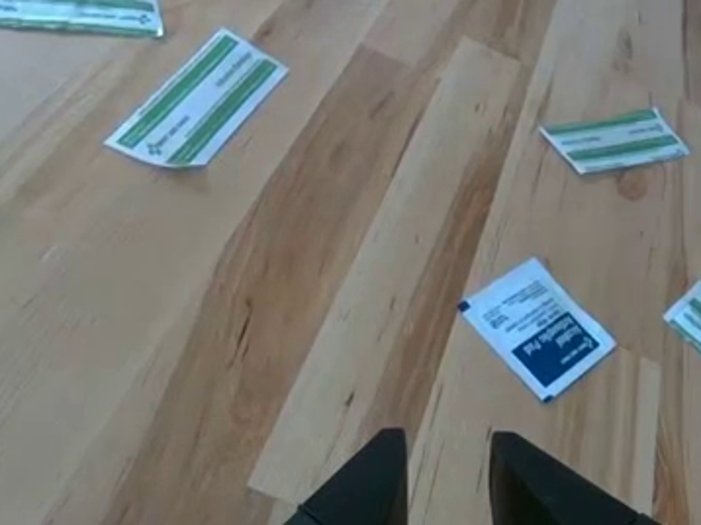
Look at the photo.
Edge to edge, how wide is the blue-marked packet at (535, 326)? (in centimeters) 5.1
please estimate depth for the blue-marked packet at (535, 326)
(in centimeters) 25.2
